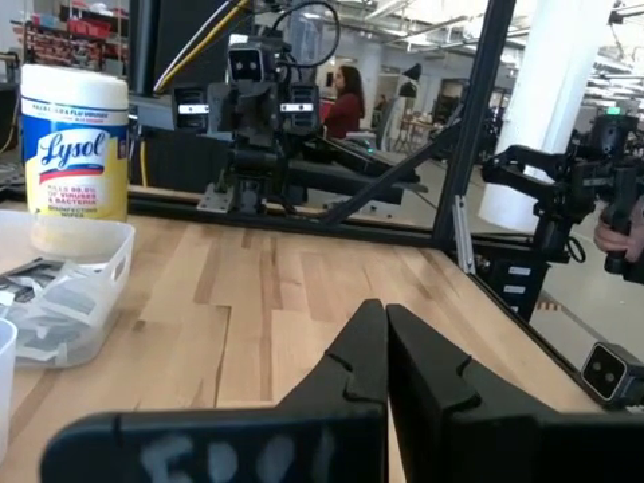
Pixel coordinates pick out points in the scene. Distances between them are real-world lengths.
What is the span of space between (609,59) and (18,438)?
4567 millimetres

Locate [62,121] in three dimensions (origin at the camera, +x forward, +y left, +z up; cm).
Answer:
(40.7, 23.4, 10.9)

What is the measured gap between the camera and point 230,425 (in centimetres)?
3.6

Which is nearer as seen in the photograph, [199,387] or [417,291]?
[199,387]

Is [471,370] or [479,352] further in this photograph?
[479,352]

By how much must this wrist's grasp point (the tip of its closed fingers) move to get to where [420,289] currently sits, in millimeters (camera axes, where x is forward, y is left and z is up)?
(353, -90, -31)

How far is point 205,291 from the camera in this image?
401mm

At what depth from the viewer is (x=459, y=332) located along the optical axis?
0.397 m

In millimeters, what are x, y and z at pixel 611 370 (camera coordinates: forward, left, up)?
(357, -251, -112)

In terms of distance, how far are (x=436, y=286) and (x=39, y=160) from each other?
411mm

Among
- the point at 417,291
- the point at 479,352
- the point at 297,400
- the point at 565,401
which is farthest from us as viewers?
the point at 417,291

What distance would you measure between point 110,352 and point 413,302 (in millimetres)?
270

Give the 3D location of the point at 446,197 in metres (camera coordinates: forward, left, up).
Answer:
(0.593, -0.173, 0.060)

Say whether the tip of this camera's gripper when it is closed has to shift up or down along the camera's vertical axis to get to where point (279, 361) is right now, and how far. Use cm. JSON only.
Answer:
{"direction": "down", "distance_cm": 7.1}

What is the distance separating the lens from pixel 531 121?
3044 millimetres

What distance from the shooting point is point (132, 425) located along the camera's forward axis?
3.6 cm

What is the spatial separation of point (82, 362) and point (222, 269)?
0.162 m

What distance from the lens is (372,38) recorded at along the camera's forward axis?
3766 millimetres

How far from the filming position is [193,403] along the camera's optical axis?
0.931ft

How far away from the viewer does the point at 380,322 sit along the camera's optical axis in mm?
92

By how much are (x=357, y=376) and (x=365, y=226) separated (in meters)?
0.552

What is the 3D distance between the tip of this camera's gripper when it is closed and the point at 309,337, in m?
0.262

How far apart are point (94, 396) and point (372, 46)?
3.991m

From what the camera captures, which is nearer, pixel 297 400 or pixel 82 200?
pixel 297 400

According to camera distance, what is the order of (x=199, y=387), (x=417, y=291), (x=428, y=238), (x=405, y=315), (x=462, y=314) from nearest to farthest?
(x=405, y=315)
(x=199, y=387)
(x=462, y=314)
(x=417, y=291)
(x=428, y=238)

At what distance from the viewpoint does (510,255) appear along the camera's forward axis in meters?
0.596

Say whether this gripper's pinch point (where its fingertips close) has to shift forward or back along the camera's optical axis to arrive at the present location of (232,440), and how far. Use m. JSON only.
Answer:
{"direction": "back", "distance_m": 0.072}
